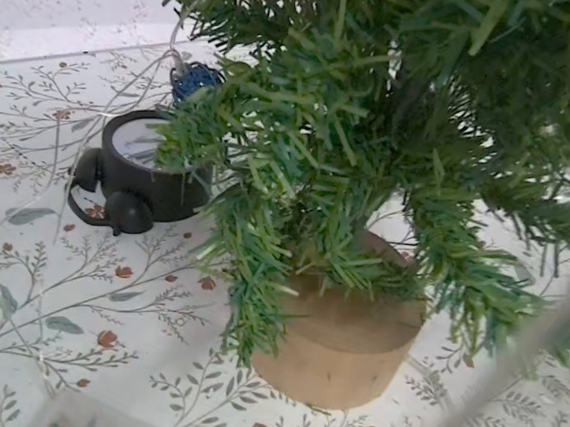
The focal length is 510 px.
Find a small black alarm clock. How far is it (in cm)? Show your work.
Position in the image: (151, 195)
Edge pixels: (101, 141), (162, 222)
Apparent size = sqrt((162 - 101)^2 + (222 - 141)^2) = 101 px
True size: about 6.9 cm
Depth = focal length * true size / apparent size = 510 * 6.9 / 101 = 34.8 cm
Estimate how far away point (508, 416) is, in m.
0.318
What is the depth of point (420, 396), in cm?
31.6
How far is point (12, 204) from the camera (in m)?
0.361
